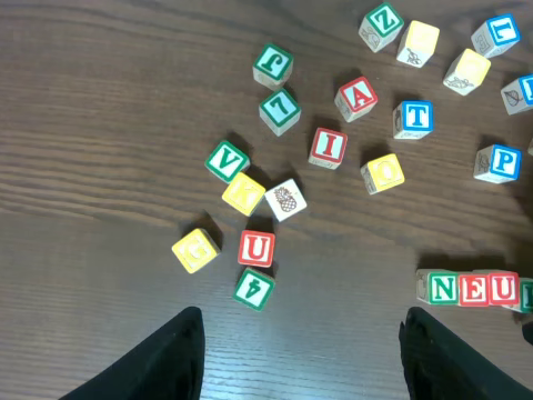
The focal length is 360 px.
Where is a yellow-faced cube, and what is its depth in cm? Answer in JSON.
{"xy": [244, 192], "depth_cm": 33.2}
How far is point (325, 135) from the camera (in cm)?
34.3
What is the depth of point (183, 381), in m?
0.082
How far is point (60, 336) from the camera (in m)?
0.336
